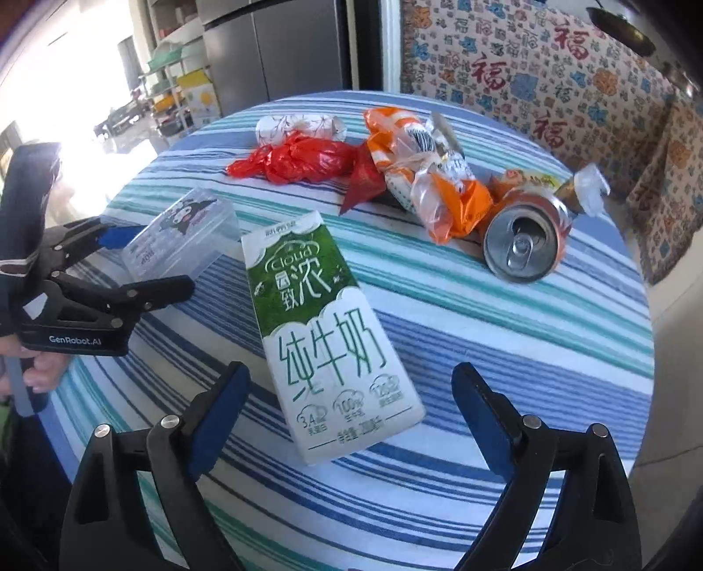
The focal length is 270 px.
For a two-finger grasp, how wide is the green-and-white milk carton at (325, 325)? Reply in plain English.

4.7 centimetres, roughly.

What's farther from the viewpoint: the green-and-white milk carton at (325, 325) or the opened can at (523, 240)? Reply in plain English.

The opened can, I'd say.

